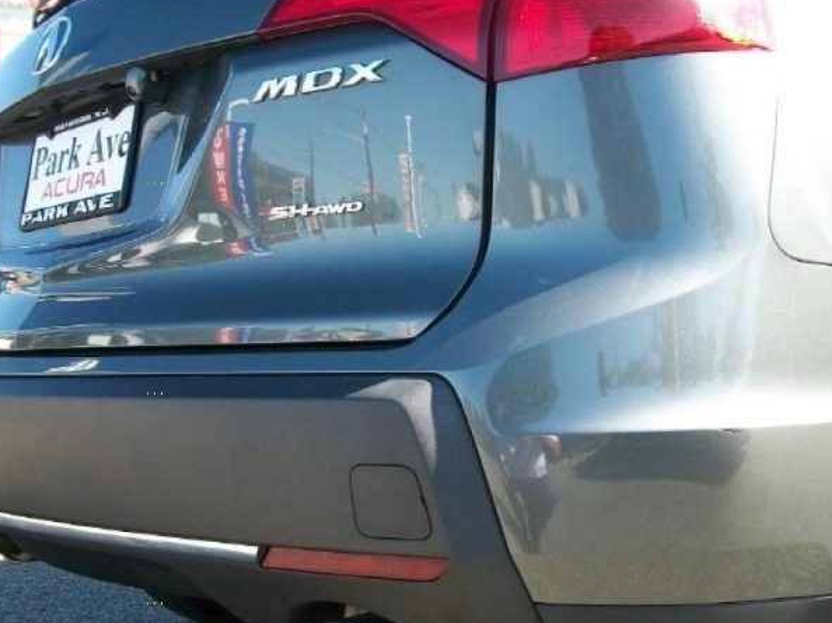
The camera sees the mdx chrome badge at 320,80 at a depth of 85.9 in.
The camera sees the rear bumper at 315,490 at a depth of 80.5 in.
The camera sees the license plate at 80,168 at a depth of 100.1 in.
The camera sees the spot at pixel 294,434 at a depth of 80.8 in.
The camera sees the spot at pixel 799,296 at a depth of 78.2 in.
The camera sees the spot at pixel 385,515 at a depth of 78.9 in.
